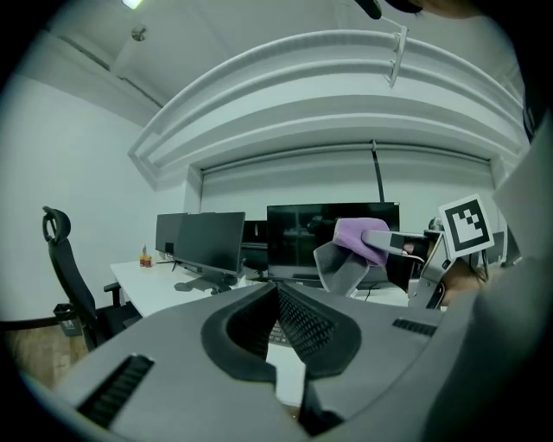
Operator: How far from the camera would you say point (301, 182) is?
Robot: 105.1 cm
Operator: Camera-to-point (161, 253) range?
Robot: 116.2 cm
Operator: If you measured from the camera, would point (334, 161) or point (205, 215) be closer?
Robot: point (205, 215)
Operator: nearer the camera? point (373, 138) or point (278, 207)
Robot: point (278, 207)
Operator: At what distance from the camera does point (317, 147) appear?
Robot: 98.7 cm
